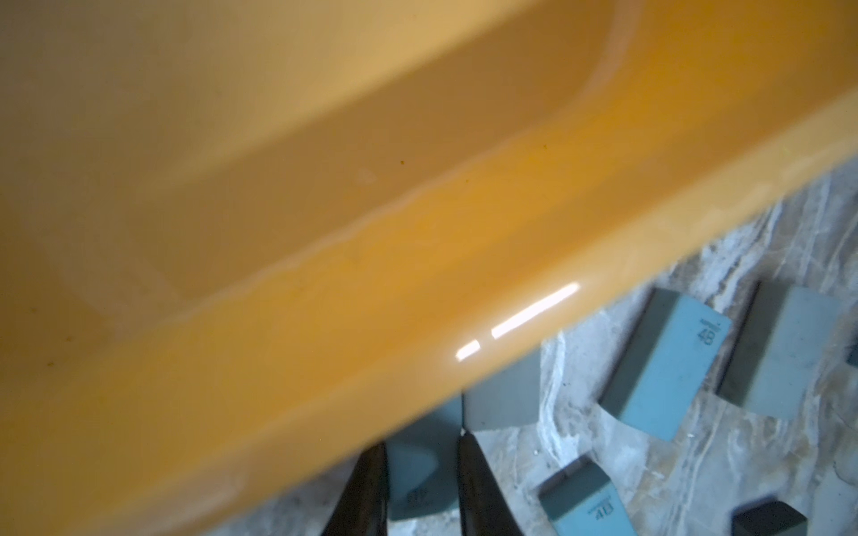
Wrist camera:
* **L/R of the grey eraser at x=502, y=403 w.r.t. gripper:** right
* **EE-frame vertical error the blue-grey eraser at x=680, y=332 (centimetres; positive means down):** -3.1
* **fingertip plane to the blue-grey eraser at x=680, y=332 (centimetres):** 1.6
* **the grey eraser at x=502, y=403 depth from viewpoint (centimetres):** 8.9
* **lateral move to align with the blue-grey eraser at x=680, y=332 (centimetres; use signs: + is left):** -8.2
